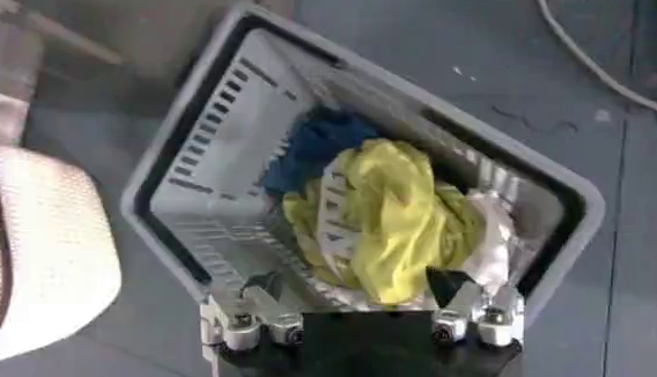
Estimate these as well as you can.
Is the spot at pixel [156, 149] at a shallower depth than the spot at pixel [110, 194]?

yes

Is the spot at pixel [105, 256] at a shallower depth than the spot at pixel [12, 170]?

no

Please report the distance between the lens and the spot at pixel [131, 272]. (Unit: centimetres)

65.6 centimeters

